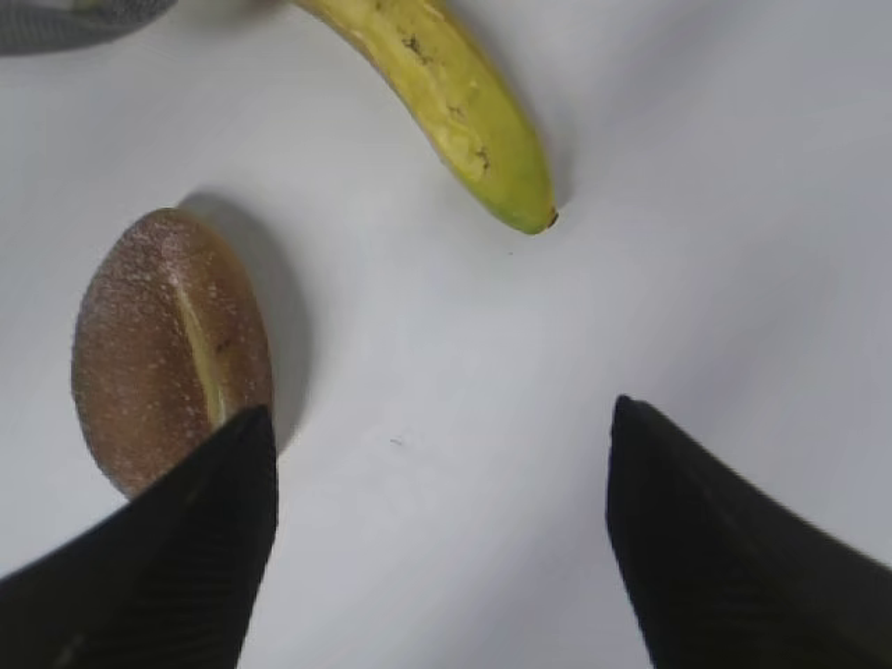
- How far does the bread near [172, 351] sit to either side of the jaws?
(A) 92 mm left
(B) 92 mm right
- A
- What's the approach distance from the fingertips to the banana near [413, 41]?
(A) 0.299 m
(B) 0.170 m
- B
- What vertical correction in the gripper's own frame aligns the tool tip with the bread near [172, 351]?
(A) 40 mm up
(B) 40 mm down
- B
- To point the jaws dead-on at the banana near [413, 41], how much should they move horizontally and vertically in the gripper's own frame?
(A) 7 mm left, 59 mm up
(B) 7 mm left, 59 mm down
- A
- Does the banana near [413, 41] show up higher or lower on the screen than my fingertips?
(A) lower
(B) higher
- B
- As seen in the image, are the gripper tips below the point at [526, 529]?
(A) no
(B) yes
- A
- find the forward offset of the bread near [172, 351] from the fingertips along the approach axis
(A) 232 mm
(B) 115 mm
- B
